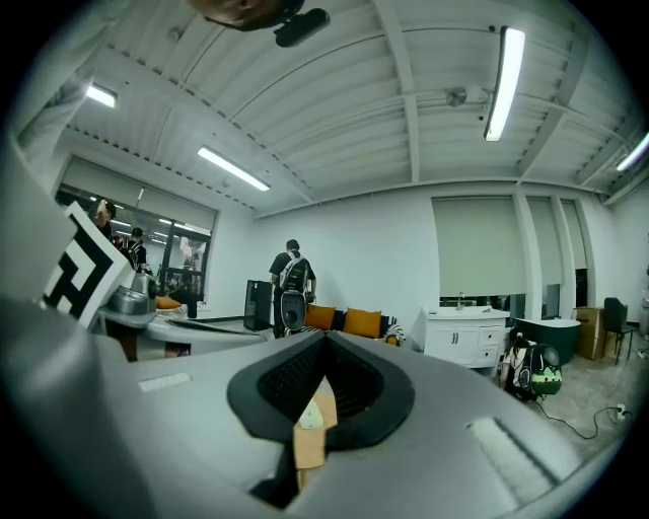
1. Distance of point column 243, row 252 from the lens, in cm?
Depth: 348 centimetres.
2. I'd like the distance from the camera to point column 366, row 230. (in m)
The camera is 2.41 metres from point column 366, row 230.
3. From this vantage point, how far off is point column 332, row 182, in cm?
250 centimetres.
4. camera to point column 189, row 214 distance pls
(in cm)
It's roughly 251 centimetres from the lens.
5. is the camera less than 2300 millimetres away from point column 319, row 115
Yes
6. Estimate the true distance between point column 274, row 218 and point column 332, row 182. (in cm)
Somewhere around 172 centimetres.
